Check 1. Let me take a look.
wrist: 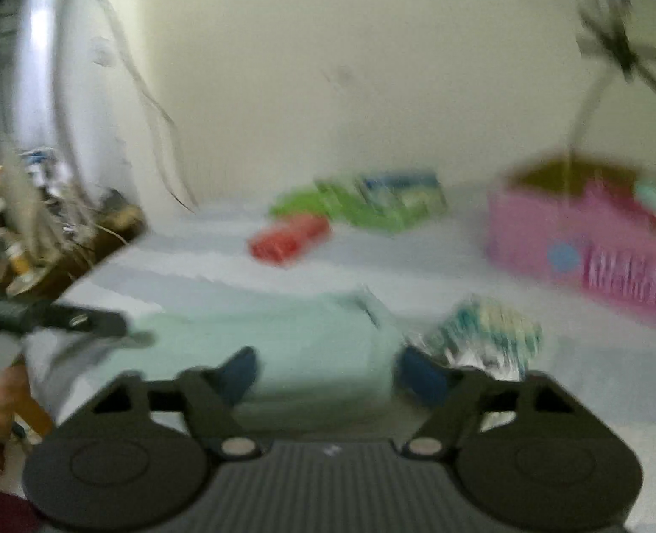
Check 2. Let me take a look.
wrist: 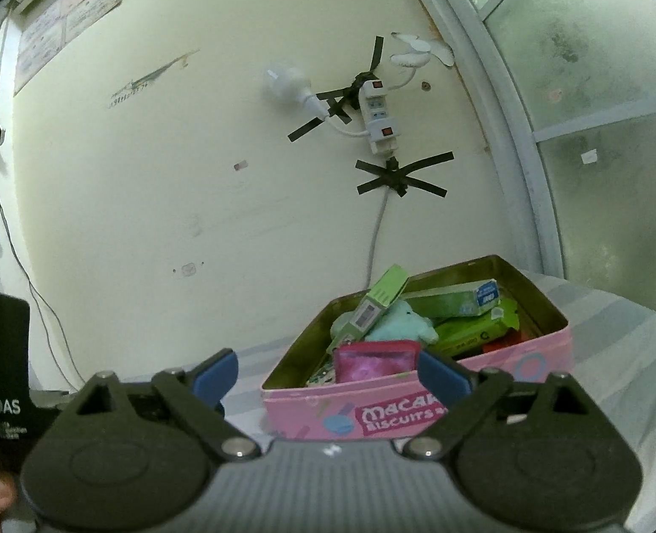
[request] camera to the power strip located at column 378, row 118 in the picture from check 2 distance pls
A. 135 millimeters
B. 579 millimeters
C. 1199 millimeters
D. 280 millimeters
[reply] B
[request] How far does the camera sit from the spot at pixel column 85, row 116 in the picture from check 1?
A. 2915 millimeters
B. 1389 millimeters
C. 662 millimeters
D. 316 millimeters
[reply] C
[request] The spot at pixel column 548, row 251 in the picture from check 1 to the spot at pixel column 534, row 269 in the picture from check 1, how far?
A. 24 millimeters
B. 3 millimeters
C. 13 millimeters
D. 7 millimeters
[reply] A
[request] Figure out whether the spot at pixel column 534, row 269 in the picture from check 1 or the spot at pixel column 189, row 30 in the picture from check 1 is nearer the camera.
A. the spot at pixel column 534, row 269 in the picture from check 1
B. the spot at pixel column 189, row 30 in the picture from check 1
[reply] A
